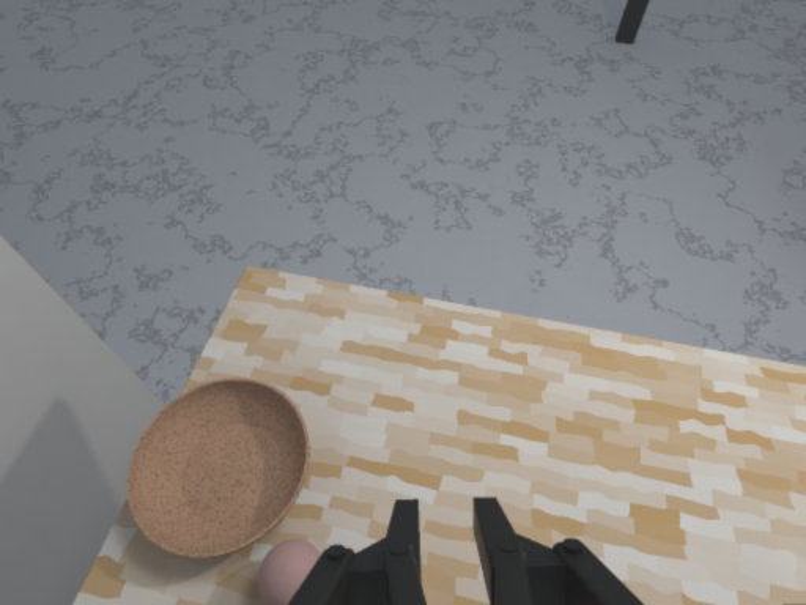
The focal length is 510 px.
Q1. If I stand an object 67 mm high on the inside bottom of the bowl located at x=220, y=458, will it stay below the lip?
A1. nope

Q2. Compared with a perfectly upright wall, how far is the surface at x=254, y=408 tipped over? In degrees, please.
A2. 50°

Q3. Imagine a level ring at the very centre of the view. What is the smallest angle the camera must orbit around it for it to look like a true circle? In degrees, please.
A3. 35°

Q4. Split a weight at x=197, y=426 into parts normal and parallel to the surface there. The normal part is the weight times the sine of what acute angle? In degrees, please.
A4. 53°

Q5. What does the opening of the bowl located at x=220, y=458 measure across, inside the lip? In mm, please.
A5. 135 mm

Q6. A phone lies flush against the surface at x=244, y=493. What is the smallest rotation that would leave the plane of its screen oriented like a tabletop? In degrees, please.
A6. 0°

